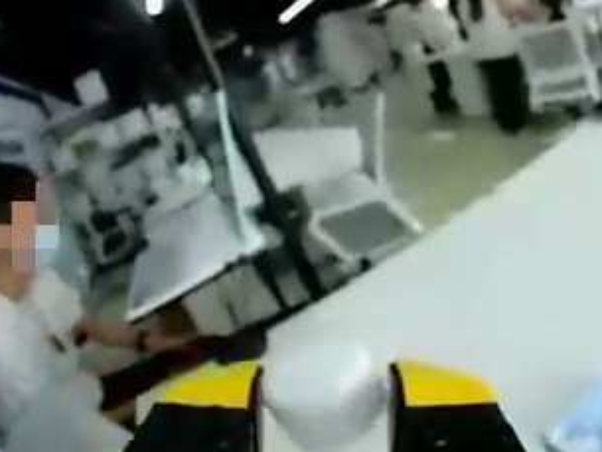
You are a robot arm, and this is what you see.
the point at (218, 224) camera depth	0.89 meters.
sensor-to-point at (237, 427) distance	0.08 meters.
the point at (443, 283) depth (from camera)	0.62 meters.
the point at (431, 10) distance from lens	3.69 meters.
